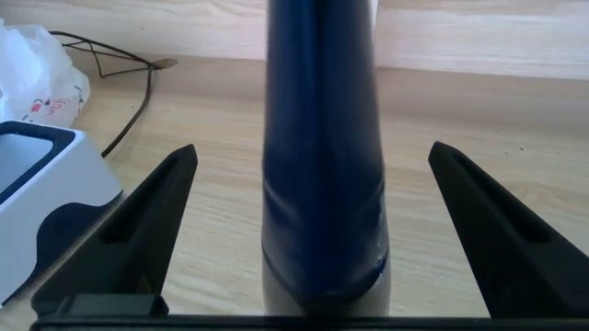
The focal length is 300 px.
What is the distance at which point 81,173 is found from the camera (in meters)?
0.23

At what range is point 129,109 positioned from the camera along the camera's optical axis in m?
0.41

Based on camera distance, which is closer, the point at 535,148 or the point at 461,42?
the point at 535,148

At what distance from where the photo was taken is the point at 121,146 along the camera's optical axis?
0.34 metres

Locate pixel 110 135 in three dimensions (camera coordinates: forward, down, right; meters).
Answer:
(0.366, -0.036, -0.222)

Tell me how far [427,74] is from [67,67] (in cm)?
46.4

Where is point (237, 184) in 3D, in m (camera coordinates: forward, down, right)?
(0.278, 0.018, -0.051)

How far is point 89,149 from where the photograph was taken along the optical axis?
23.4cm

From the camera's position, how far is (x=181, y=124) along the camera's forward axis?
368 mm

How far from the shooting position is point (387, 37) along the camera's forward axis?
38.7 cm

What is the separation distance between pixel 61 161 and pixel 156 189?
173mm

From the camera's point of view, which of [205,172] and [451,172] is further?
[205,172]

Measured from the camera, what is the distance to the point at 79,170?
23.0 cm

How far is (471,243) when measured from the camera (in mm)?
94

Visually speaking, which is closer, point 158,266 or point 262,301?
point 158,266

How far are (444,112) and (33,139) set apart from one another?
385 millimetres

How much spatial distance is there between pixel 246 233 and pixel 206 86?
279 mm
